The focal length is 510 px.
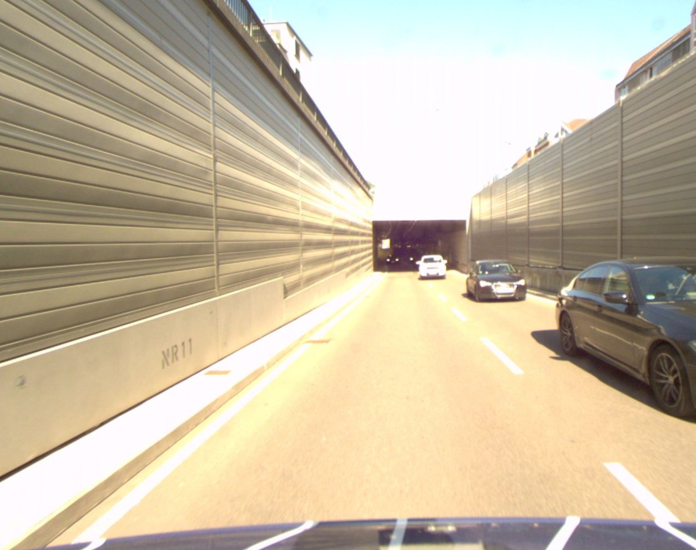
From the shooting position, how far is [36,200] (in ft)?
13.4

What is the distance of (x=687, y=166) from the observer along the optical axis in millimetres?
9259

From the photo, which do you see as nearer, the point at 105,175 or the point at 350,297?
the point at 105,175

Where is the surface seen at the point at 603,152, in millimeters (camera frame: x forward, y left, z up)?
(13462, -7263, 3431)

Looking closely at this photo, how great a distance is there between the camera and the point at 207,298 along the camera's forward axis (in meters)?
7.33

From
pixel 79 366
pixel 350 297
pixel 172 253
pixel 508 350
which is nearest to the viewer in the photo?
pixel 79 366

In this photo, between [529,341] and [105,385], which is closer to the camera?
[105,385]

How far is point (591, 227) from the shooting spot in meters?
14.5

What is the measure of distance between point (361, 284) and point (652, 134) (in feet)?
67.3

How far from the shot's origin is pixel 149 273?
5.74 metres

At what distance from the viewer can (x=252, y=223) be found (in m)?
9.33

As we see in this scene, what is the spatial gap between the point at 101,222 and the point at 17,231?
3.38ft

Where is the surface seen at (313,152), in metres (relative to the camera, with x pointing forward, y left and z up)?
(15.22, 0.91, 3.66)

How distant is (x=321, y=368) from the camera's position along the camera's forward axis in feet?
26.6

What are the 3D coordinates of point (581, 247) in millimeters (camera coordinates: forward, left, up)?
(15277, -7496, 858)

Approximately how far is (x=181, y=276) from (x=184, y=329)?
0.66 metres

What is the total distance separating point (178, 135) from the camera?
6.50m

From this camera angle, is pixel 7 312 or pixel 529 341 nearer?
pixel 7 312

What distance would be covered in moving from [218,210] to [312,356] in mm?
3030

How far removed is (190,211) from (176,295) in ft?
3.70

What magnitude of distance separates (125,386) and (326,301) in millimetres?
11937

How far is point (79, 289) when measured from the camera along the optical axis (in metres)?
4.58

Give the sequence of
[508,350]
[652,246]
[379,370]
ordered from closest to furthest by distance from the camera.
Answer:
[379,370], [508,350], [652,246]
